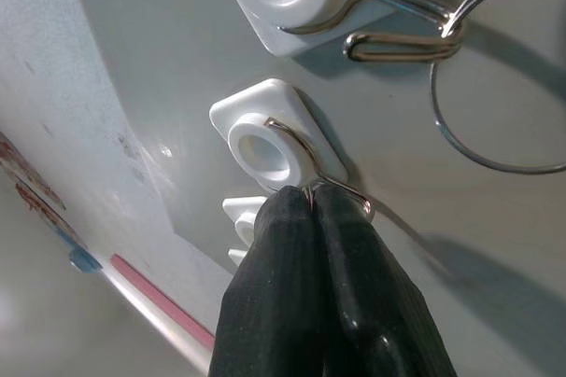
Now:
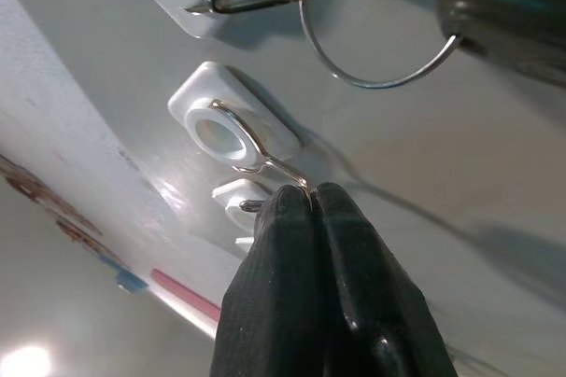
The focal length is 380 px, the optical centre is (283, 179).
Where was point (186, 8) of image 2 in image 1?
[282, 28]
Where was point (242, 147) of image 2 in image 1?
[286, 169]
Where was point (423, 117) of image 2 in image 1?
[501, 185]
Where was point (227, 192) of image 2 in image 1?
[240, 206]
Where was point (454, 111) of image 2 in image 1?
[538, 187]
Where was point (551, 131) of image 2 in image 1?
out of view
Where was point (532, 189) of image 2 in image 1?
out of view
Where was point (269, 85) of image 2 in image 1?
[334, 116]
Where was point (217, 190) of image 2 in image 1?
[228, 201]
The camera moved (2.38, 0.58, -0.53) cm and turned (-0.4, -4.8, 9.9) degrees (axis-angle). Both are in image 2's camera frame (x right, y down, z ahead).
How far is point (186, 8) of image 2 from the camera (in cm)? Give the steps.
In image 1: (282, 28)
Lens distortion: small
Without the rotation = (282, 28) rotated by (0.4, 4.8, -9.9) degrees = (287, 25)
Shift in x = 287 - 186 = 101 px
Pixels from centre = 287 - 283 = 4 px
Depth = (focal length * move right - pixels from centre * move ahead) / shift = (380 * 2.38 - 4 * (-0.53)) / 101 = (904.4 - (-2.12)) / 101 = 906.52 / 101 = 9.0 cm
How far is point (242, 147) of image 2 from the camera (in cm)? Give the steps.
In image 1: (286, 169)
Lens distortion: small
Without the rotation = (286, 169) rotated by (0.4, 4.8, -9.9) degrees = (316, 163)
Shift in x = 316 - 242 = 74 px
Pixels from centre = 316 - 283 = 33 px
Depth = (focal length * move right - pixels from centre * move ahead) / shift = (380 * 2.38 - 33 * (-0.53)) / 74 = (904.4 - (-17.49)) / 74 = 921.89 / 74 = 12.5 cm
